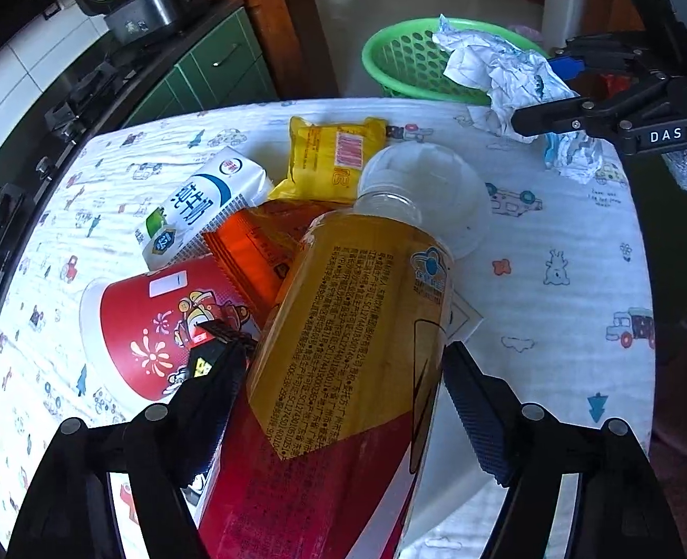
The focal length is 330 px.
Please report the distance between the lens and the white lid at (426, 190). Along the camera's viewing axis, the white lid at (426, 190) is 192 millimeters out.
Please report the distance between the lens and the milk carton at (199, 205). Along the camera's viewing axis, the milk carton at (199, 205) is 209 millimeters out.
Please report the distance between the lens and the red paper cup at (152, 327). Along the camera's viewing axis, the red paper cup at (152, 327) is 141 millimeters out.
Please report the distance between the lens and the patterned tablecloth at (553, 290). Along the camera's viewing axis, the patterned tablecloth at (553, 290) is 179 millimeters out.
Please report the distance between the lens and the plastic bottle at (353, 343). Along the camera's viewing axis, the plastic bottle at (353, 343) is 84 millimeters out.
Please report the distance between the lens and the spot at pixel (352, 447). Along the camera's viewing axis, the spot at pixel (352, 447) is 72 millimeters out.
